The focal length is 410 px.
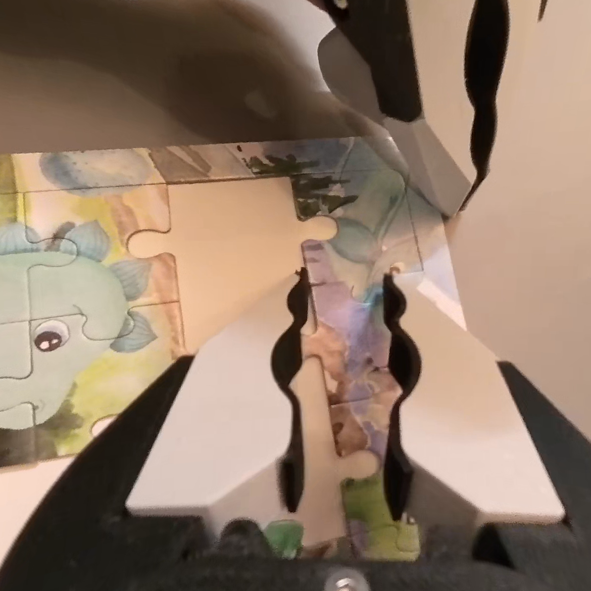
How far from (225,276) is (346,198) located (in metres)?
0.06

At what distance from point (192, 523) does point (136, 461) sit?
16 millimetres

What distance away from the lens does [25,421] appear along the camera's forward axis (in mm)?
143

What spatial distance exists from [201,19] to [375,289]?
13.4cm

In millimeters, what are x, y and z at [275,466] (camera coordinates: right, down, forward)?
(-3, 29, 69)

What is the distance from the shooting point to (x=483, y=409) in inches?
2.96

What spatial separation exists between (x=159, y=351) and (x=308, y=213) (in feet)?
0.25

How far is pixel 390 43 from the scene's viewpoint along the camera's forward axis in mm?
94

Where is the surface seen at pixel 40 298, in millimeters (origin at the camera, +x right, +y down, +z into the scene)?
(-85, 2, 152)

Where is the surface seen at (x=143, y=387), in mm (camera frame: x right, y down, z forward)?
(-51, 32, 147)

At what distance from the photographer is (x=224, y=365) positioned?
94 mm

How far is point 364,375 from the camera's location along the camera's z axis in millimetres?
151

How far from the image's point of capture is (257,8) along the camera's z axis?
18.4 centimetres

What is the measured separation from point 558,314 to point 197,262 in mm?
150

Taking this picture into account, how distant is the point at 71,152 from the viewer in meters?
0.17

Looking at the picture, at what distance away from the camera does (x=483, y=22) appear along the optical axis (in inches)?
4.70

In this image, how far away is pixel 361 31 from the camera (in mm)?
92

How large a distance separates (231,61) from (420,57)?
0.10m
